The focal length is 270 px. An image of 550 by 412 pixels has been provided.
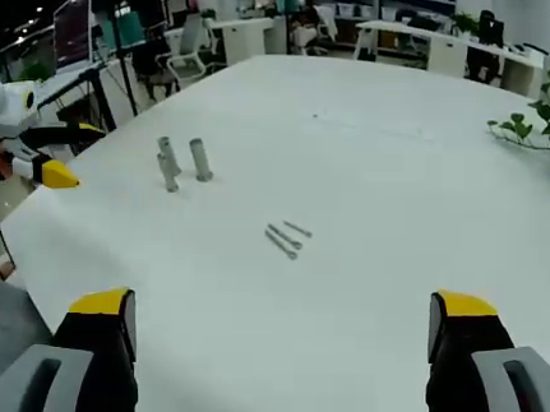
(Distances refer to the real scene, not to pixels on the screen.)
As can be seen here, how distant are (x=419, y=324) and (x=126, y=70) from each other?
2.13 metres

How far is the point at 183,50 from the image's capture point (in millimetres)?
2075

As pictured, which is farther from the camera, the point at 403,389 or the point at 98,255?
the point at 98,255

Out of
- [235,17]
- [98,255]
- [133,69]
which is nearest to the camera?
[98,255]

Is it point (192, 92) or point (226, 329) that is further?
point (192, 92)

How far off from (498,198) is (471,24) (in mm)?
3073

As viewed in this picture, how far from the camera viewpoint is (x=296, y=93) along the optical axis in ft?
2.15

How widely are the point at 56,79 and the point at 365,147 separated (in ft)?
2.93

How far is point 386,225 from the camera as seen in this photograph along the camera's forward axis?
1.020 ft

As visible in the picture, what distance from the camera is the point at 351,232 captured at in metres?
0.31

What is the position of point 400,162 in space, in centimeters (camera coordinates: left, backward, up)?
(-20.2, -40.1, 6.6)

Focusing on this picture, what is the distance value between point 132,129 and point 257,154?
0.37m

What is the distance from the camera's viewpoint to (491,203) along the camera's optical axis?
31.0 cm

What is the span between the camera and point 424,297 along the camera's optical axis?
232 millimetres

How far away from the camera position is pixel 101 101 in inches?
29.62

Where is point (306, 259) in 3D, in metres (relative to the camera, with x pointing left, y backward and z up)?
(-0.034, -0.286, -0.058)

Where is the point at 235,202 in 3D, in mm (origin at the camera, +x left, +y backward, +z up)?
(53, -364, 5)

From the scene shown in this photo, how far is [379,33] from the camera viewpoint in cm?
385.0

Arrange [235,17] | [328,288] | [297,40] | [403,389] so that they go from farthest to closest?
[235,17], [297,40], [328,288], [403,389]

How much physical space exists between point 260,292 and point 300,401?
116 mm

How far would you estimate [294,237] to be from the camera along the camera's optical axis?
0.31 m

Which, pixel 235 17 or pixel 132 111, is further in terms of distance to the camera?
pixel 235 17

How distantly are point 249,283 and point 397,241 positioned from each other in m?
0.17
